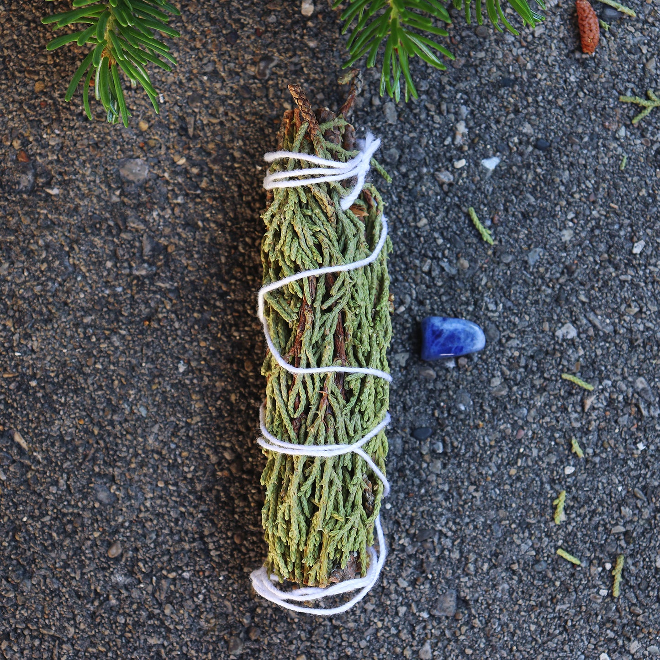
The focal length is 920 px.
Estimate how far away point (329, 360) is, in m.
0.229
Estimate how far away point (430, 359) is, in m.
0.254
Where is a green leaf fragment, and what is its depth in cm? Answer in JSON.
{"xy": [617, 576], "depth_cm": 25.7}
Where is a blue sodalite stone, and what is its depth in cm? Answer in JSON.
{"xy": [449, 337], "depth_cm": 25.0}
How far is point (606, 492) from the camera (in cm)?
25.8
